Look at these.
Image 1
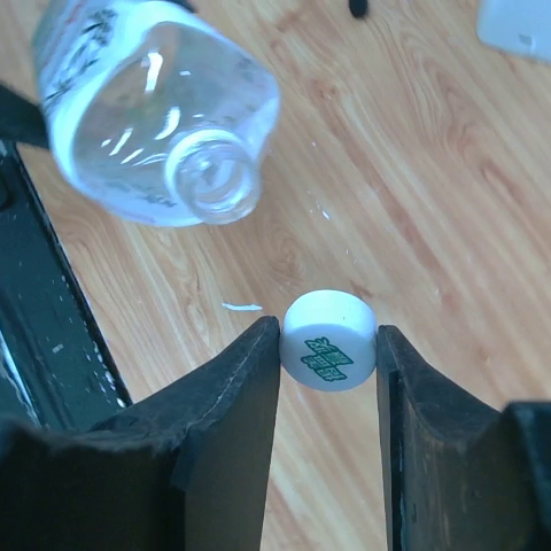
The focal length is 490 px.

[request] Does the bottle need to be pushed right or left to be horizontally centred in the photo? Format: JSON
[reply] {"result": "right"}
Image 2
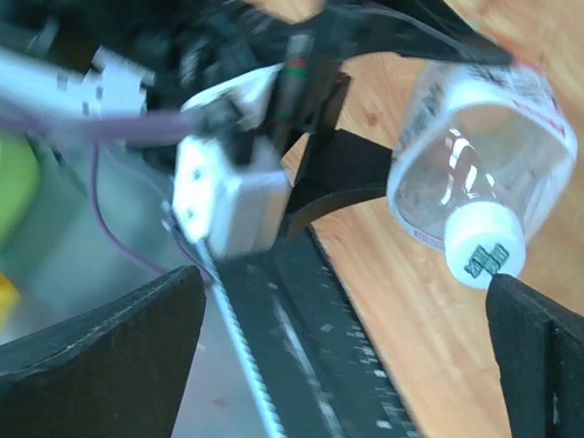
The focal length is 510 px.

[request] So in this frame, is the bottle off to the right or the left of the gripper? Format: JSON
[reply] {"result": "right"}
